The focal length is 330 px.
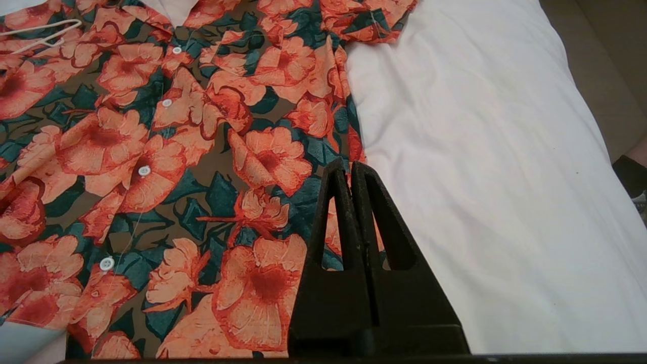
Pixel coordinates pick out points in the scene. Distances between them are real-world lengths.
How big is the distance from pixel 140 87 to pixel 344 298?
18.04 inches

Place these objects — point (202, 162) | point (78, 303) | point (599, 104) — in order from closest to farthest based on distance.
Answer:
point (78, 303), point (202, 162), point (599, 104)

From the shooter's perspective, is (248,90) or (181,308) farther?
(248,90)

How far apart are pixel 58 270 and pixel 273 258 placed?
0.654ft

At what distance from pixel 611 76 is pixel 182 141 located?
1.553 metres

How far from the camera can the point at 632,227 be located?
0.309 m

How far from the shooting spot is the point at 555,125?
1.197 ft

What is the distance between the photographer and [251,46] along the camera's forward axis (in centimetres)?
46.3

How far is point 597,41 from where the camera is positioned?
1342 mm

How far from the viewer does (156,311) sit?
0.277 metres

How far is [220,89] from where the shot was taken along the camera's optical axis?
410 mm

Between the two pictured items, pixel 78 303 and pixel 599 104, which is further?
pixel 599 104

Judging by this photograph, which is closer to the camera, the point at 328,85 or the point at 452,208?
the point at 452,208

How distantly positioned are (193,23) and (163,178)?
0.279m

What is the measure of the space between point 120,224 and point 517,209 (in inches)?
15.21

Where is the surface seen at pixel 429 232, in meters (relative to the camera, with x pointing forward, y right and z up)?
(0.299, 0.096, -0.043)

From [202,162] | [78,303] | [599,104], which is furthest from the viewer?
[599,104]

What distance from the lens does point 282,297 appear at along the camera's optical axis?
0.892 ft

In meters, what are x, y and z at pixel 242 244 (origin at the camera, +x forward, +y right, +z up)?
(0.302, -0.077, -0.055)

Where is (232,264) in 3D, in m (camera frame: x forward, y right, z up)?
(0.293, -0.084, -0.072)

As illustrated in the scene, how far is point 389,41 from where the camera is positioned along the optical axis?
0.437 meters

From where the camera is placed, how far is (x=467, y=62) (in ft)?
1.378

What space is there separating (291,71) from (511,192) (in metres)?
0.302
